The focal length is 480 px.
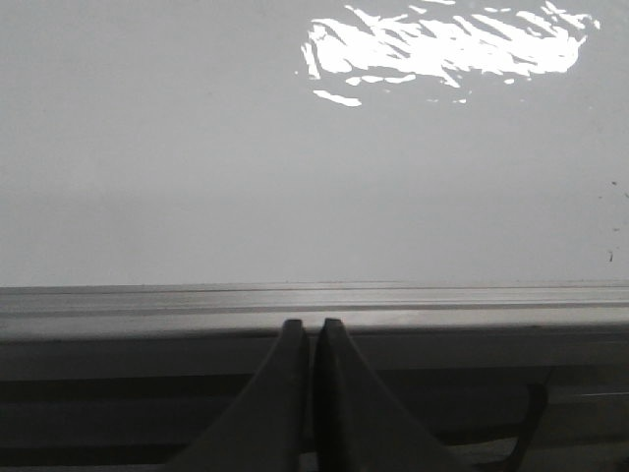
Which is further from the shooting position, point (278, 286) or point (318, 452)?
point (278, 286)

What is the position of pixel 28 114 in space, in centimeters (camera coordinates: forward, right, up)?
(19.9, -11.6, 4.1)

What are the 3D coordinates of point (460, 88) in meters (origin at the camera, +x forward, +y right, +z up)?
(0.215, 0.064, 0.057)

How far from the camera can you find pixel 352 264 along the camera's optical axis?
201mm

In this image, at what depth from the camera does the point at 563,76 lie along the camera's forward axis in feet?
0.718

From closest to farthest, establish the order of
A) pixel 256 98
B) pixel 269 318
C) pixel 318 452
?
pixel 318 452
pixel 269 318
pixel 256 98

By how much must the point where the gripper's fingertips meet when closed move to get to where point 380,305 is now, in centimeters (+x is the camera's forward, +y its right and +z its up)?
(7.8, 2.7, -0.3)

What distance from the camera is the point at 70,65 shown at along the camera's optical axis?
0.665 ft

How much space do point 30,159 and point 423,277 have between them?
0.167 m

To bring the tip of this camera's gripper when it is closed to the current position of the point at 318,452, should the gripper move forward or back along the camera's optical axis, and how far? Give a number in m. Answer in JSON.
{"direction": "back", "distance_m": 0.018}

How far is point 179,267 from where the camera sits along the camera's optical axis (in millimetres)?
194

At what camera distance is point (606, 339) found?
8.25 inches

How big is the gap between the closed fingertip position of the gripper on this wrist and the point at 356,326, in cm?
7.7

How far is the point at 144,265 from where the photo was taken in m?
0.193

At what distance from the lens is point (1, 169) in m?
0.195

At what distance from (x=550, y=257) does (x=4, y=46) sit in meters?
0.244

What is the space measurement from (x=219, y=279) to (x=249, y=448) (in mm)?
133

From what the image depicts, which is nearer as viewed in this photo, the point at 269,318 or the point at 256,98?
the point at 269,318

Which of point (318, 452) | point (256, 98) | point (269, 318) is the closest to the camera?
point (318, 452)

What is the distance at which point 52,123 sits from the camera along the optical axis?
0.200 meters

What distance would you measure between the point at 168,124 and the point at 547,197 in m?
0.166

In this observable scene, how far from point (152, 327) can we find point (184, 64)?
0.359 feet

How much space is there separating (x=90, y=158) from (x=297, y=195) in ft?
0.280

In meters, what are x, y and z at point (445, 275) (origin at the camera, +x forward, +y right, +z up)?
(0.203, 0.055, -0.025)

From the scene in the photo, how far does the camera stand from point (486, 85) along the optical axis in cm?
21.6

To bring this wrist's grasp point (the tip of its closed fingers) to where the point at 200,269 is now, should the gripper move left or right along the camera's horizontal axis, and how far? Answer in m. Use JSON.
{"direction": "left", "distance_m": 0.046}
